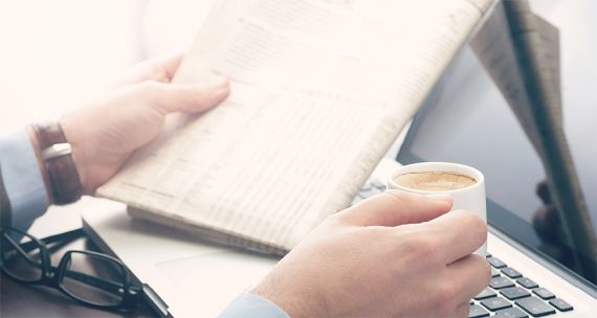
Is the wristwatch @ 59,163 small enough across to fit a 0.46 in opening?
no
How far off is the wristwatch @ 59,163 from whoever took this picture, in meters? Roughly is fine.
approx. 0.84 m
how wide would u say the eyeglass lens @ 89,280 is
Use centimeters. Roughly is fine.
approx. 4 cm
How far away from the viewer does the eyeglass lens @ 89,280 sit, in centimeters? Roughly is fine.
approx. 74 cm
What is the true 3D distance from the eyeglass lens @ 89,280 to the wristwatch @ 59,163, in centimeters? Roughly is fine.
approx. 14 cm
